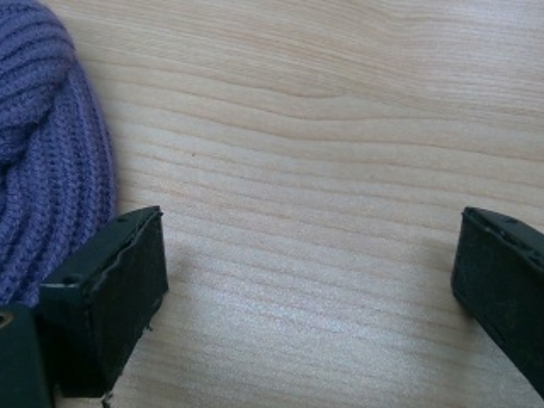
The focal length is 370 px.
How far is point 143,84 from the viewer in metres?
0.135

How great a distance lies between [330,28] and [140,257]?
119mm

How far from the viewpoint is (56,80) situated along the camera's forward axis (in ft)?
0.379

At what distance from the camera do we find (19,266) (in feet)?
0.321

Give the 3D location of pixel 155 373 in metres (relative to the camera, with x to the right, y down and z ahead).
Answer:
(-0.029, 0.042, 0.091)

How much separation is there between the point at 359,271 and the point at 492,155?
60 millimetres

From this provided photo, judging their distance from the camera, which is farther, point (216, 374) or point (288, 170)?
point (288, 170)

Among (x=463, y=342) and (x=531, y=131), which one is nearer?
(x=463, y=342)

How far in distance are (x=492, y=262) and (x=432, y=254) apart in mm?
28

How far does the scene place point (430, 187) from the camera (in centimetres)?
11.3

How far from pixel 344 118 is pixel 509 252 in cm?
7.1

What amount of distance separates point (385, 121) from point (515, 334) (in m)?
0.077

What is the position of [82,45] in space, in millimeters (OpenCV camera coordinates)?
(-75, -63, 145)

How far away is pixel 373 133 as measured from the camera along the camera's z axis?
0.403 feet

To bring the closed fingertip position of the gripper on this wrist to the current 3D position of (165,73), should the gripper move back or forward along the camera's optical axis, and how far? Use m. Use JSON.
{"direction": "forward", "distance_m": 0.025}

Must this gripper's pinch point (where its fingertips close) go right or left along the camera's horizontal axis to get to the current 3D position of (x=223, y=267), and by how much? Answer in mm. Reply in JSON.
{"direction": "left", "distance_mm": 24}

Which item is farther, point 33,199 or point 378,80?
point 378,80

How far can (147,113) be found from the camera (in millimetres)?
129

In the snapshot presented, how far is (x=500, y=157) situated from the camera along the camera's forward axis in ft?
0.386

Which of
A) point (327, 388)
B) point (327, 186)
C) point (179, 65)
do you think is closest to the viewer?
point (327, 388)

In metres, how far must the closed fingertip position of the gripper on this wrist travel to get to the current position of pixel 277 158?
0.023

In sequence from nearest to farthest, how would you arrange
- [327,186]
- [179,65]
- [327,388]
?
1. [327,388]
2. [327,186]
3. [179,65]

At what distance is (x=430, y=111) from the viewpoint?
12.7cm

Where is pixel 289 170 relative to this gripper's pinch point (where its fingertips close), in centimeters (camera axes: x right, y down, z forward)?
(-0.5, -1.7, 0.5)

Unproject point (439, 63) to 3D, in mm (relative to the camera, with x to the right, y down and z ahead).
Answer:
(63, -53, 137)

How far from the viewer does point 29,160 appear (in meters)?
0.106

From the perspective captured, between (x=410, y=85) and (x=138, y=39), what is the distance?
10.6 centimetres
